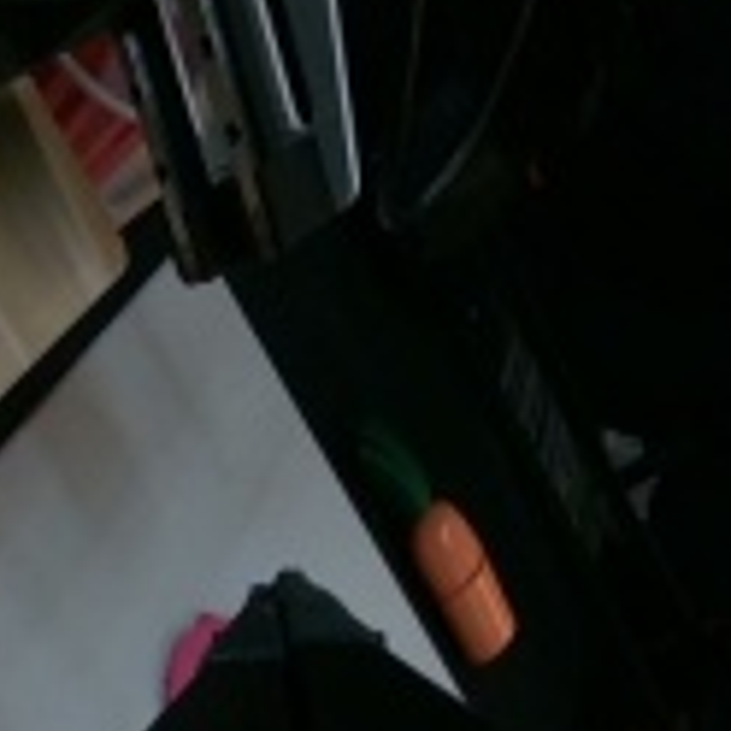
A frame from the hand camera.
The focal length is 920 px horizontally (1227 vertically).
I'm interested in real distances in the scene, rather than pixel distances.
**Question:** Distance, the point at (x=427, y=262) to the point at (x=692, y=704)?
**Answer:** The vector from the point at (x=427, y=262) to the point at (x=692, y=704) has a length of 39.2 cm.

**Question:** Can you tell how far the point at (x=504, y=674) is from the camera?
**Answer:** Along the camera's viewing axis, the point at (x=504, y=674) is 57.8 cm out.

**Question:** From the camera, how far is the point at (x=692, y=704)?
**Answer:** The distance from the camera to the point at (x=692, y=704) is 81.3 cm.

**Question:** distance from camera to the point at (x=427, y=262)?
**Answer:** Relative to the camera, the point at (x=427, y=262) sits at a depth of 66.0 cm.

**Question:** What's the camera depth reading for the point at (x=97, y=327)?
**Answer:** The camera sees the point at (x=97, y=327) at a depth of 37.9 cm.

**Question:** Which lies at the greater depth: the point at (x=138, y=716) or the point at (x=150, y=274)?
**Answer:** Of the point at (x=138, y=716) and the point at (x=150, y=274), the one sitting further away is the point at (x=150, y=274).

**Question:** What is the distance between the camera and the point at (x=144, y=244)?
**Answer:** Measured from the camera, the point at (x=144, y=244) is 42.5 cm away.

